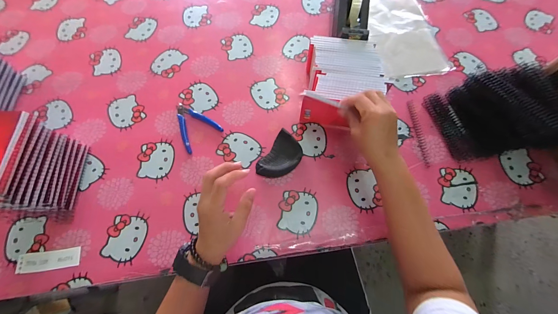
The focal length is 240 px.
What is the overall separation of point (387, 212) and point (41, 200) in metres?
0.563

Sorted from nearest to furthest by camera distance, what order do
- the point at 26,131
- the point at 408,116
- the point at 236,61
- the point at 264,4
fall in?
the point at 26,131 < the point at 408,116 < the point at 236,61 < the point at 264,4

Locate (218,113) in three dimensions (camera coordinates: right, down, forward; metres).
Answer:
(-0.133, -0.097, 0.533)

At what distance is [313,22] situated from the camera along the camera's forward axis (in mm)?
631

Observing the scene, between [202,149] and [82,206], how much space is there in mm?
250

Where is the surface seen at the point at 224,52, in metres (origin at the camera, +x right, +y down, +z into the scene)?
(-0.133, -0.256, 0.594)

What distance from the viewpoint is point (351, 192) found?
0.476 meters

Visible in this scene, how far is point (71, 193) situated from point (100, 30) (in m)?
0.431

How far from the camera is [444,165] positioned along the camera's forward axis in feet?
1.608

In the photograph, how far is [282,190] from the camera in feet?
1.559

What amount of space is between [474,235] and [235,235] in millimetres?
1463

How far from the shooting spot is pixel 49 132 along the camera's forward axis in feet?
1.367

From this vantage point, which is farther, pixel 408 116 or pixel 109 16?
pixel 109 16

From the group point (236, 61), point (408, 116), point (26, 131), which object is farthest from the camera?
point (236, 61)

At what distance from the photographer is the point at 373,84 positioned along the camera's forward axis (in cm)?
46.5

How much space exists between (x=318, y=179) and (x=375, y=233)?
0.142m

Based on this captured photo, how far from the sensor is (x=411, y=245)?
346 millimetres

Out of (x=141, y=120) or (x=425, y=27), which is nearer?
(x=141, y=120)

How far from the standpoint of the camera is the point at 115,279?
42.1 cm

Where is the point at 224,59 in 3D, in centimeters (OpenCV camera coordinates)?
(-13.2, -23.6, 58.7)

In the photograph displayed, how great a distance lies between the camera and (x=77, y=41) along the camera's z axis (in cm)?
61.1

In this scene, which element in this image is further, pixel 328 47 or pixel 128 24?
pixel 128 24

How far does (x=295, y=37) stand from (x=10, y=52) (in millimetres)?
708
